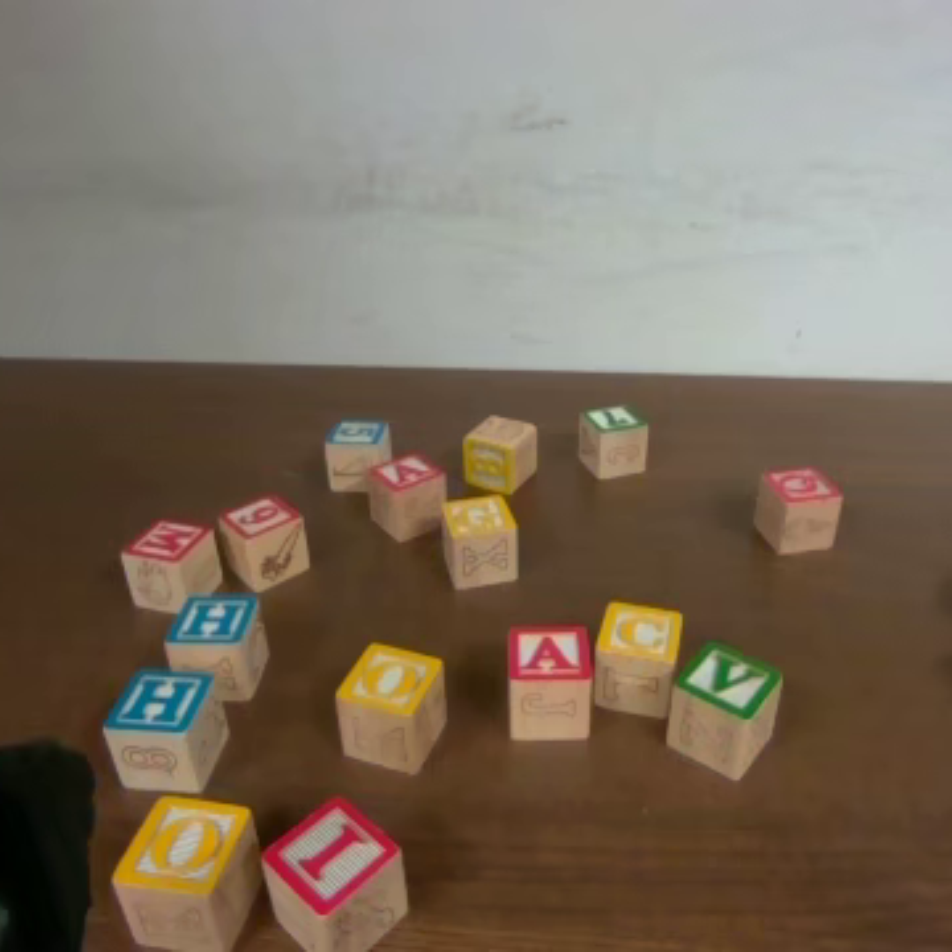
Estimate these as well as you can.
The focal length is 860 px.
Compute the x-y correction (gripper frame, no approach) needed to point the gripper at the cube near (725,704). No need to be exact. Right 7 cm, down 13 cm
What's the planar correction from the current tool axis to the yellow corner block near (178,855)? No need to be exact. Left 10 cm, down 13 cm
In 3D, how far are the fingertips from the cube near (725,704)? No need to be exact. Around 22 cm
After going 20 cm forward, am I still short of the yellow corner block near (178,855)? No
